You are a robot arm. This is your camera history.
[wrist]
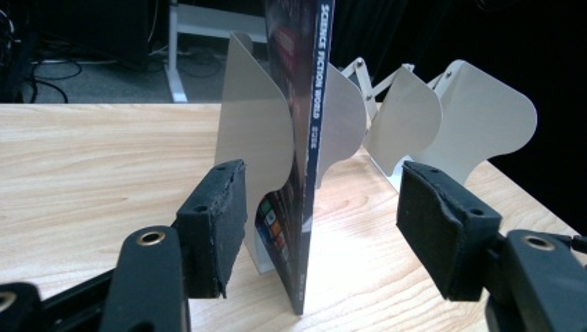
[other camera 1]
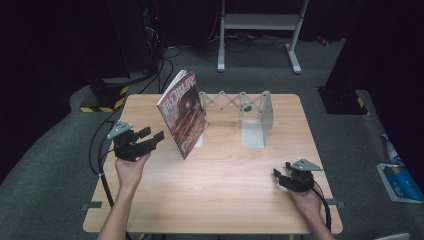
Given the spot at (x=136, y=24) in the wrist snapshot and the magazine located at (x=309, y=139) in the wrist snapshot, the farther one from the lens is the spot at (x=136, y=24) in the wrist snapshot.
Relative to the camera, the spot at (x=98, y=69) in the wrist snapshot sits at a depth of 160.2 cm.
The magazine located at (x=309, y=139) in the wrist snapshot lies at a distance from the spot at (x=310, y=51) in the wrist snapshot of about 4.0 cm.
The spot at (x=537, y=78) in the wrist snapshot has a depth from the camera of 97.2 cm.
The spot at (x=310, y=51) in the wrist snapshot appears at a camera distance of 12.3 cm.
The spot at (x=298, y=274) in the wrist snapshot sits 22.1 cm from the camera.
